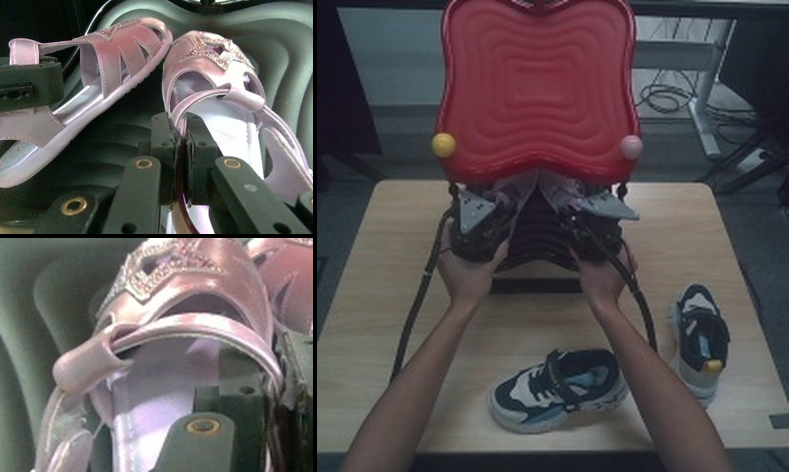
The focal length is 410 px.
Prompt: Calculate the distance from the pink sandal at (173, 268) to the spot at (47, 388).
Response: I'd say 8.0 cm.

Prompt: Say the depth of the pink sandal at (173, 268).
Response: Somewhere near 13.2 cm.

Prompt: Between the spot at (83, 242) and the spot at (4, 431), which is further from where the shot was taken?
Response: The spot at (83, 242) is farther.

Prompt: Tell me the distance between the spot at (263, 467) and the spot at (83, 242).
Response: Best guess: 17.8 cm.

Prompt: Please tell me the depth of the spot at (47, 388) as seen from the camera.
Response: It's roughly 18.0 cm from the lens.

